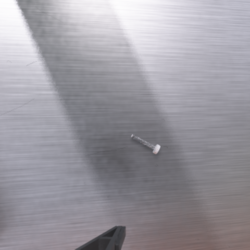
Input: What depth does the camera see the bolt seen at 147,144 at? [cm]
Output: 19.2 cm.
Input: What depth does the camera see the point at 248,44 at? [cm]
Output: 19.7 cm.
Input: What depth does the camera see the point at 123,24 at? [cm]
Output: 19.1 cm.
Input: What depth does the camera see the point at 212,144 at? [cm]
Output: 19.9 cm.
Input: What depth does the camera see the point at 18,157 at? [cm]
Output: 19.2 cm.
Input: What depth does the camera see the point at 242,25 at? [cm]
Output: 19.5 cm.
